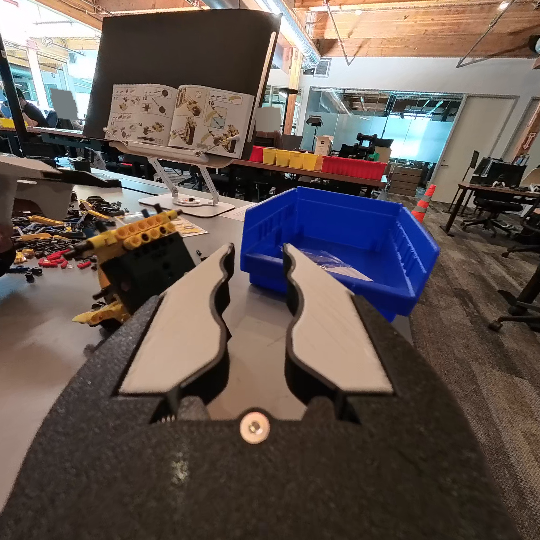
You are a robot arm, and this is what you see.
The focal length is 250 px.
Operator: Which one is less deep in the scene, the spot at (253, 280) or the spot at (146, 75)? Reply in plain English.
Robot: The spot at (253, 280) is closer to the camera.
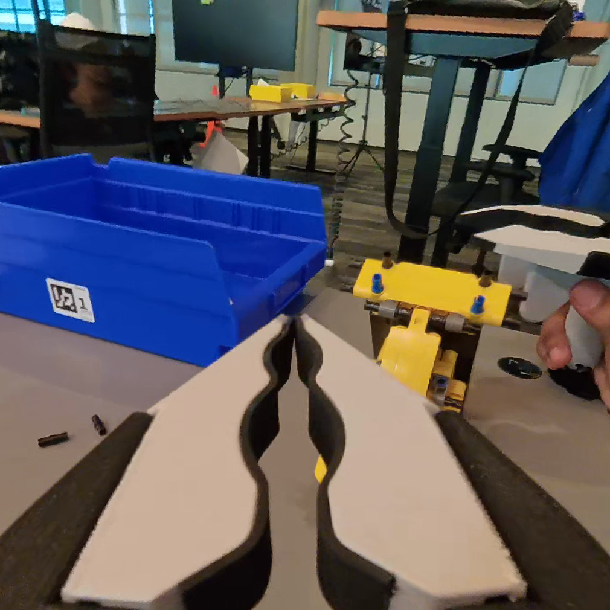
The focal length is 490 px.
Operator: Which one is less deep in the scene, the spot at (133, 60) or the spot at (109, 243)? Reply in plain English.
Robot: The spot at (109, 243) is closer to the camera.
